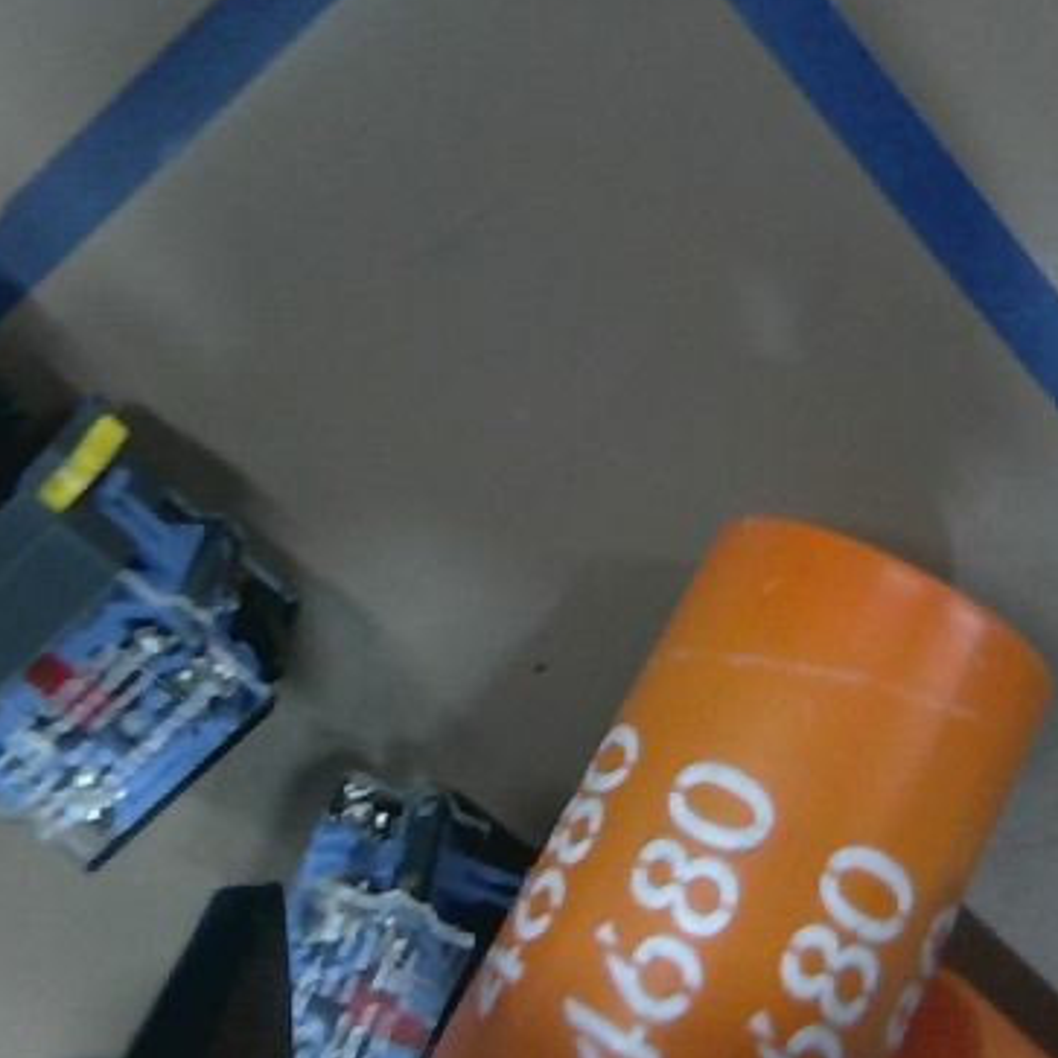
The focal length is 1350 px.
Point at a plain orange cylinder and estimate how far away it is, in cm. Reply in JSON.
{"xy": [724, 937], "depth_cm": 14.2}
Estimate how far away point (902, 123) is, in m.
0.177
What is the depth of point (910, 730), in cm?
15.1
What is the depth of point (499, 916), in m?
0.183
